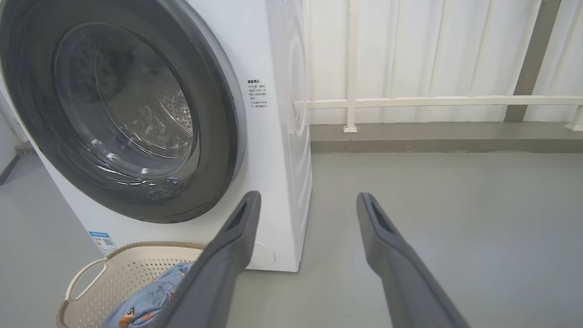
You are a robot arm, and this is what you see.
Q1. distance from camera to the spot at pixel column 69, row 152? [mm]
A1. 508 millimeters

Q2. depth from camera for the spot at pixel column 419, row 224
[mm]
A2. 737 millimeters

Q3. Checking: how far is the spot at pixel column 60, row 143 from my camera right now? [mm]
A3. 501 millimeters

Q4. Let me know the depth of the spot at pixel column 376, row 33. [mm]
A4. 1098 millimeters

Q5. Judging by depth only, is the spot at pixel column 467, row 143 nearer to the viewer than the spot at pixel column 468, row 242? Answer yes or no.
A5. No

Q6. Judge whether the spot at pixel column 557, row 220 lies more than 2000 millimeters away from the camera. Answer yes or no.
A6. No

